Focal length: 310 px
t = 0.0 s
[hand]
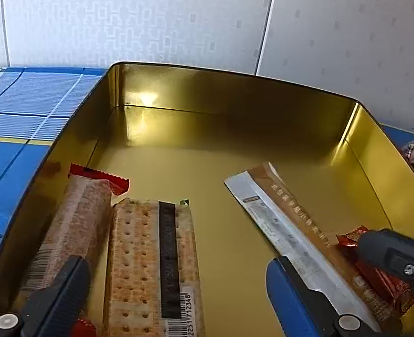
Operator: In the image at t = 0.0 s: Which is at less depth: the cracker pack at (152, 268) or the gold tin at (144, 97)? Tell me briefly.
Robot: The cracker pack is closer.
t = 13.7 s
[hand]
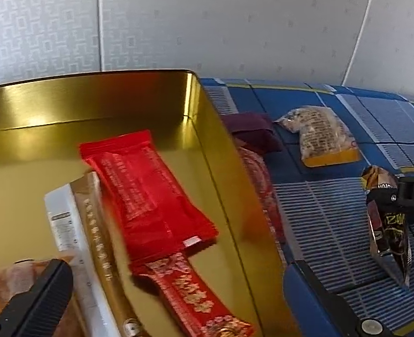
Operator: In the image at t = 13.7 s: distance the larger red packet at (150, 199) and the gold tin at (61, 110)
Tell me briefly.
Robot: I'd say 14.1 cm.
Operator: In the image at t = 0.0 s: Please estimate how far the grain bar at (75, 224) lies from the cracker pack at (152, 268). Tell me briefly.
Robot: Just about 4.7 cm.
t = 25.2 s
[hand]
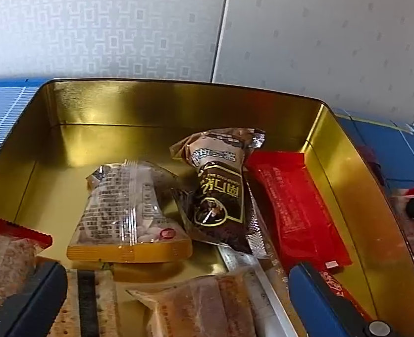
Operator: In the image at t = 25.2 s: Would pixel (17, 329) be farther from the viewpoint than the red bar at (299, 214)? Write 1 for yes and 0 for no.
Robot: 0
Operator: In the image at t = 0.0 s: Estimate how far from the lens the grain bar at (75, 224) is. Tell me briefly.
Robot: Roughly 14.9 cm from the viewpoint.
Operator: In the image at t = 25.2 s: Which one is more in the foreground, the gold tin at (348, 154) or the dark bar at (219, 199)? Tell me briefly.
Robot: The dark bar is nearer the lens.
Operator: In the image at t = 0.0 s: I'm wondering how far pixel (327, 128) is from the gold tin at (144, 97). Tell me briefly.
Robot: I get 21.1 cm.
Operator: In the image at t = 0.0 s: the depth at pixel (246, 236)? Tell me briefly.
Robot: It's 20.8 cm away.
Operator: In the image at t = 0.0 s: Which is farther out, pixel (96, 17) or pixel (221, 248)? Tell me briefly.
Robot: That would be pixel (96, 17).
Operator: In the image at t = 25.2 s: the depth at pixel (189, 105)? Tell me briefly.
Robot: Depth: 28.2 cm.
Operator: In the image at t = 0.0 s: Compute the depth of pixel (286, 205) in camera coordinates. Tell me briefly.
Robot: Approximately 22.0 cm.
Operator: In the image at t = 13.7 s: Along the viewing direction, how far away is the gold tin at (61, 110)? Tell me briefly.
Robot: It's about 26.7 cm away.
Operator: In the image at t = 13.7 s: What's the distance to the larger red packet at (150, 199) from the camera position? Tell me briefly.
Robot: Approximately 20.7 cm.
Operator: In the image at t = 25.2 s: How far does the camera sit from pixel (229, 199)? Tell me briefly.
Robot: The camera is 20.2 cm from pixel (229, 199).
